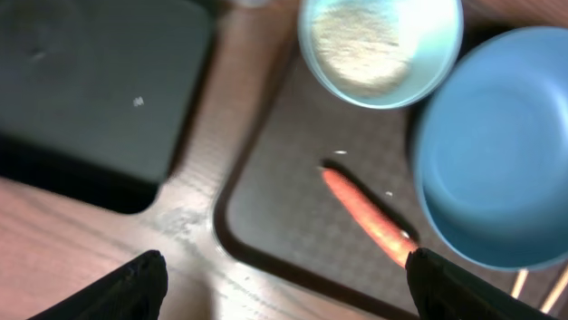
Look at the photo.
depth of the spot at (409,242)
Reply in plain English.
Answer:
The camera depth at the spot at (409,242) is 0.265 m.
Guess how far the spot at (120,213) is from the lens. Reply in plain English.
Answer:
From the viewpoint of this photo, the spot at (120,213) is 0.266 m away.
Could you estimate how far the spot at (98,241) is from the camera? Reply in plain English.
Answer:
The spot at (98,241) is at a depth of 0.269 m.
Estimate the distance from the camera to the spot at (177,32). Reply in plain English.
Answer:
The estimated depth of the spot at (177,32) from the camera is 0.247 m.
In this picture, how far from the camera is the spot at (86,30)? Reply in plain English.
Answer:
Relative to the camera, the spot at (86,30) sits at a depth of 0.241 m.
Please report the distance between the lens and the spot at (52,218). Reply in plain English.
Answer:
The spot at (52,218) sits 0.262 m from the camera.
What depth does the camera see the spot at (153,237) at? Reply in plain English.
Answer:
From the lens, the spot at (153,237) is about 0.273 m away.
